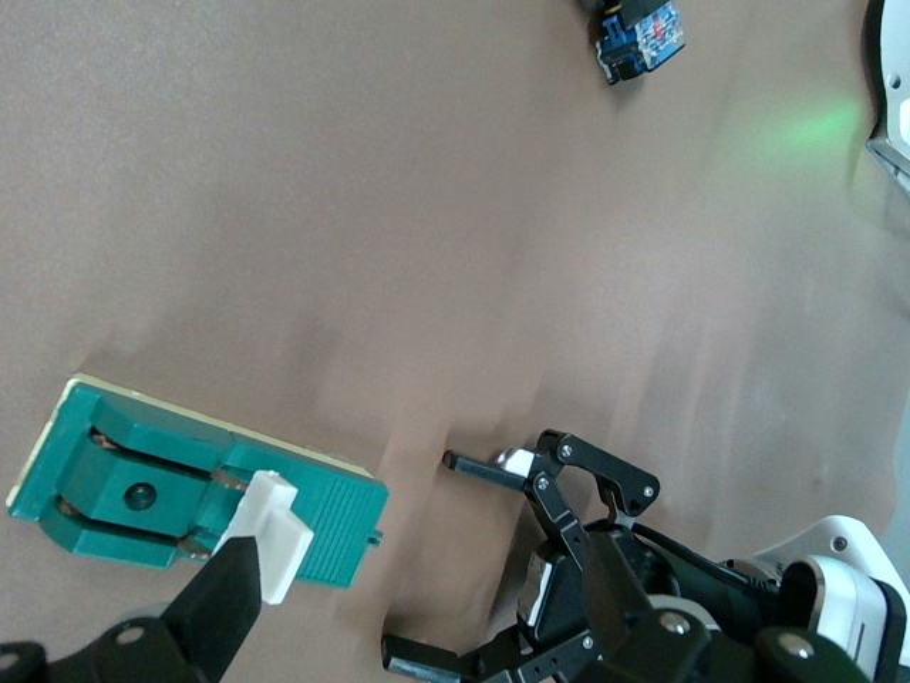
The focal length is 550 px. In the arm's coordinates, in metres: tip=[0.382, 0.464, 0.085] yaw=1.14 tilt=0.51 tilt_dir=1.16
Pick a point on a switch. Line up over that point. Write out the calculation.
Switch: at (158, 485)
Spot straight below the gripper: (354, 482)
Error right in the image ≈ -0.069 m
Error up in the image ≈ 0.018 m
Image right, in the arm's axes = (cos(yaw), sin(yaw)) = (cos(1.14), sin(1.14)) = (0.418, 0.909)
Image up, in the arm's axes = (-sin(yaw), cos(yaw)) = (-0.909, 0.418)
Move = error right × image right + error up × image up = -0.069 × (0.418, 0.909) + 0.018 × (-0.909, 0.418) = (-0.045, -0.055) m
Goal = tip + move = (0.382, 0.464) + (-0.045, -0.055) = (0.337, 0.409) m
Distance to move = √((-0.045)² + (-0.055)²) = 0.071 m
Lined up already (within 0.02 m)? 0.071 ≥ 0.02, so no
